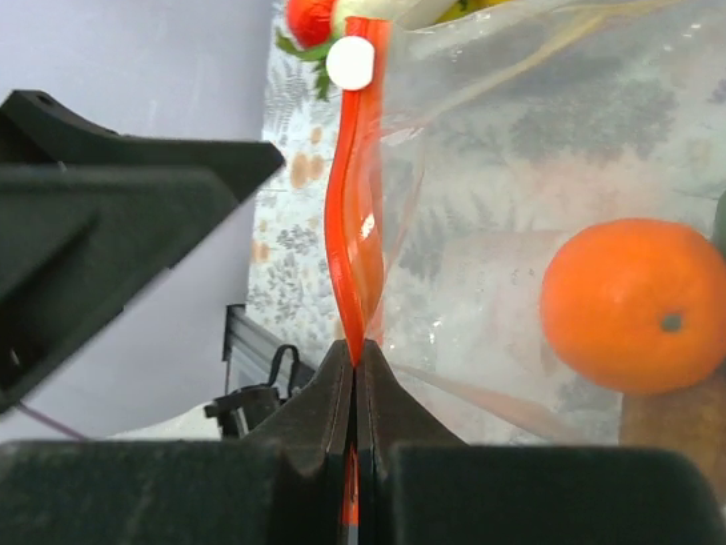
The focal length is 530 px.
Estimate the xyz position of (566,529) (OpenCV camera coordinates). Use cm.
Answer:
(1.2, 1.5, 3.0)

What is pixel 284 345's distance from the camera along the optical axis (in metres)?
0.657

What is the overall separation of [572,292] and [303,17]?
26.8 cm

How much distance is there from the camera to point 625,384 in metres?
0.252

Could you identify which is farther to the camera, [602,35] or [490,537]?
[602,35]

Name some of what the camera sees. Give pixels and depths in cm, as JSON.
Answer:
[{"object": "zipper", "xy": [355, 265], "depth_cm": 13.9}, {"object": "white slider", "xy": [351, 61], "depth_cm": 15.3}]

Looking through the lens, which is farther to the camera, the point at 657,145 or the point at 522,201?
the point at 522,201

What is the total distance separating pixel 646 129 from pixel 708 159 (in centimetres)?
4.2

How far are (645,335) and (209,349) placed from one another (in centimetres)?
72.2

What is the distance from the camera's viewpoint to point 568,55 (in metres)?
0.366

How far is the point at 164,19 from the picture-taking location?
68.6 centimetres

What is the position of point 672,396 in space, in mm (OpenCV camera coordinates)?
(150, 60, 251)

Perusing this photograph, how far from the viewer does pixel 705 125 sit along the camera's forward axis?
302mm

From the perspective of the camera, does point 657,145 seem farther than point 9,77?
No

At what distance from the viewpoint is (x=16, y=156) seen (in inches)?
8.32

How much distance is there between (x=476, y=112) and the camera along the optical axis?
0.419 metres

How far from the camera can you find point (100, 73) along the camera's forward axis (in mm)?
658

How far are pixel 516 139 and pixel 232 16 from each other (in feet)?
1.686
